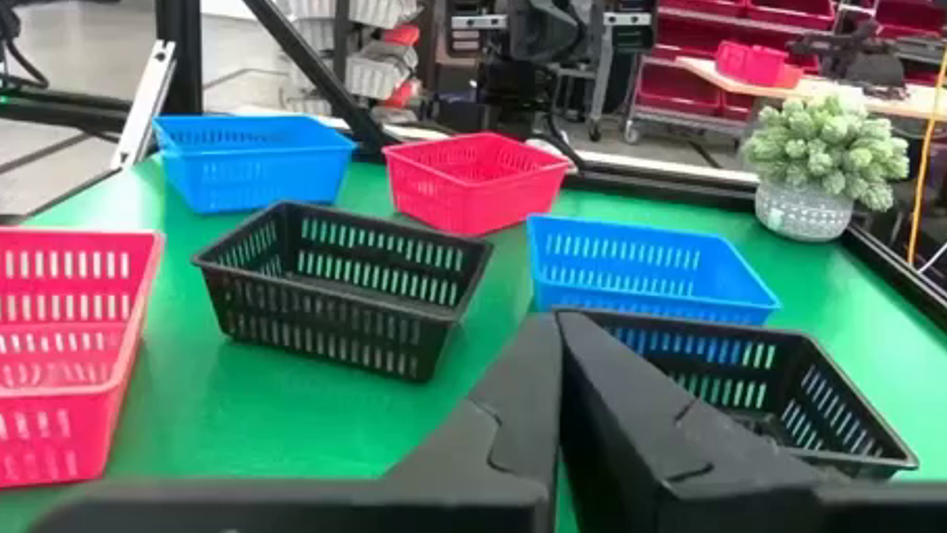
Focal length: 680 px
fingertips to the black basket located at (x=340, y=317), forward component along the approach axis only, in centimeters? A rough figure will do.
23 centimeters
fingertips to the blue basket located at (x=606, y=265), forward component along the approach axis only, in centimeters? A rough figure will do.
36 centimeters
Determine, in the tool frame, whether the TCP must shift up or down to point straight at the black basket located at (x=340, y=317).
down
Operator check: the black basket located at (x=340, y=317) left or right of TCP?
left
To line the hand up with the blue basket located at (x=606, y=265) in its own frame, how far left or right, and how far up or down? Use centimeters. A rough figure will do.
8 centimeters right; 14 centimeters down
